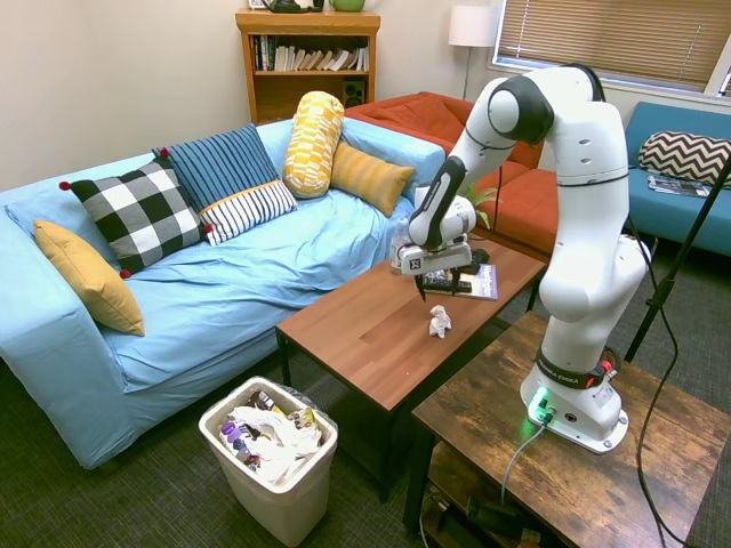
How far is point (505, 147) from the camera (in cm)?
90.6
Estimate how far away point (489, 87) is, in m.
0.854
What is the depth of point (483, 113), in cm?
86.7
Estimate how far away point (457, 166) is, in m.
0.944
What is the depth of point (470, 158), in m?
0.934
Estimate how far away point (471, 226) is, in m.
1.123
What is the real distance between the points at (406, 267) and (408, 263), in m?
0.015
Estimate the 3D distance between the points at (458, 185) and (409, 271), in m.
0.359
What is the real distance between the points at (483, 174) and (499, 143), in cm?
8.1
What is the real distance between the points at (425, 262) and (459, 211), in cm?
21.0
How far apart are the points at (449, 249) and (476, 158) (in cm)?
35.9
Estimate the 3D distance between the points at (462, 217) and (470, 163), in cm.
18.4
